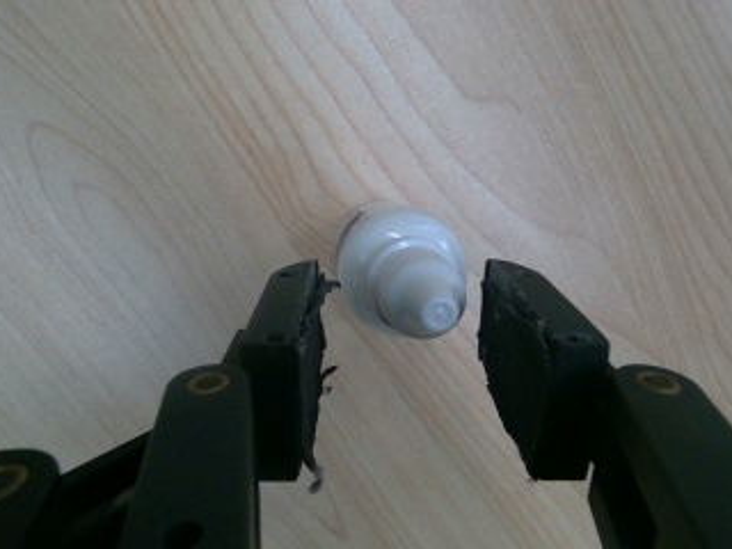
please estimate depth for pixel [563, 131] 6.4 inches.
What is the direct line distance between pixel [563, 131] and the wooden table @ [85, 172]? It's about 6.0 inches.
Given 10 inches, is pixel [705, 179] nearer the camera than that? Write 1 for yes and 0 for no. 1
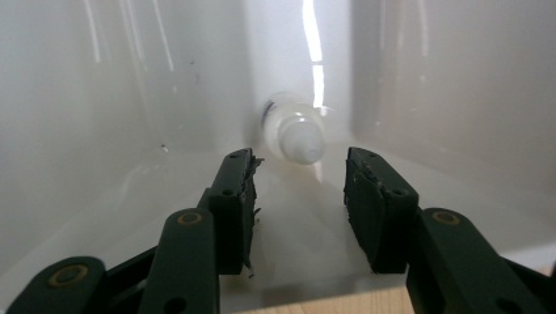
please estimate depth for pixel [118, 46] 6.3 inches.
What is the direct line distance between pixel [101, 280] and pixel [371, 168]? It's about 2.9 inches.
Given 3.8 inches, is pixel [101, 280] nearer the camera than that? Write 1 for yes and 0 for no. 1
